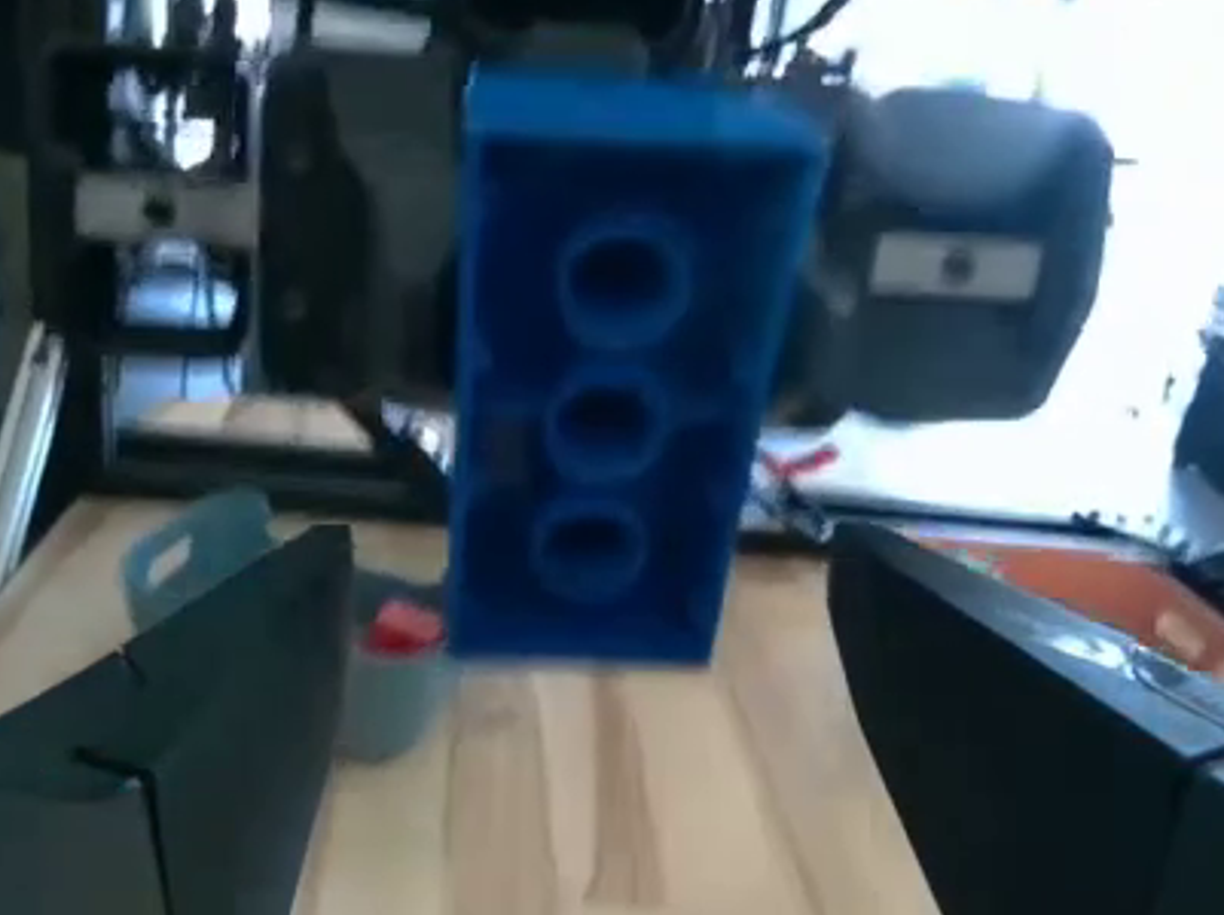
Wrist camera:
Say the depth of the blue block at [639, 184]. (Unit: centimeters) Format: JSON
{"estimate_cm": 8.7}
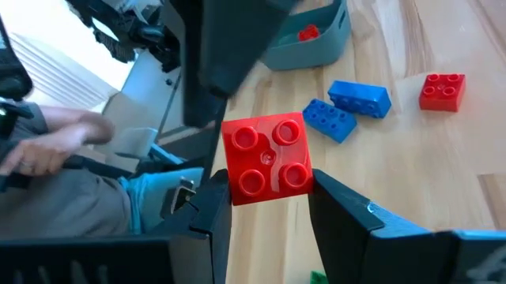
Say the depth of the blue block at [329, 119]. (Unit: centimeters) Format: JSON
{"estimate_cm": 30.4}
